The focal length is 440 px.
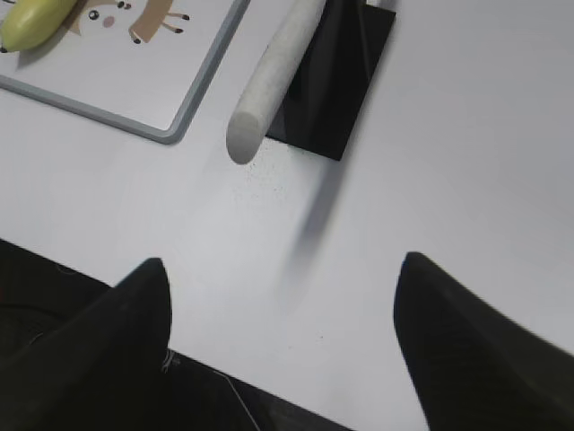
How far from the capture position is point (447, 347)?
9.0cm

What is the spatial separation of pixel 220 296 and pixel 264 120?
0.555 ft

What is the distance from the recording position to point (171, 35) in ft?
1.338

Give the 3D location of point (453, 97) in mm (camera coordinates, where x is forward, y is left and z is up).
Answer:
(383, -142, 88)

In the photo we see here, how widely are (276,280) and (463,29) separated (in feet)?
0.923

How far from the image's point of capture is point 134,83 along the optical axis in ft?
1.292

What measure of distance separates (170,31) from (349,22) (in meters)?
0.182

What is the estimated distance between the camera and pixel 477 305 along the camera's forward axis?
0.297 ft

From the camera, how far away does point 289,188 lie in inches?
14.28

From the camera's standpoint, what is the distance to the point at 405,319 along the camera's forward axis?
0.113 m

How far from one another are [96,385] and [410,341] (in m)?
0.072

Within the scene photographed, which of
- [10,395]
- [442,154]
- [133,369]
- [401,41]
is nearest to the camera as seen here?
[10,395]

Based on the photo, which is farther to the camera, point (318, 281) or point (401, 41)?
point (401, 41)

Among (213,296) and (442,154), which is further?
(442,154)

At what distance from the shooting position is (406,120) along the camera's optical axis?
378mm

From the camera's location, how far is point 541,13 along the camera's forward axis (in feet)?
1.327

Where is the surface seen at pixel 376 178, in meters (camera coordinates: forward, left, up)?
(0.363, -0.072, 0.017)

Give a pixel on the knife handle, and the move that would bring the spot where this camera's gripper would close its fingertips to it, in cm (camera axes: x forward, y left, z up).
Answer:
(269, 82), offset (10.0, 0.9, 8.4)
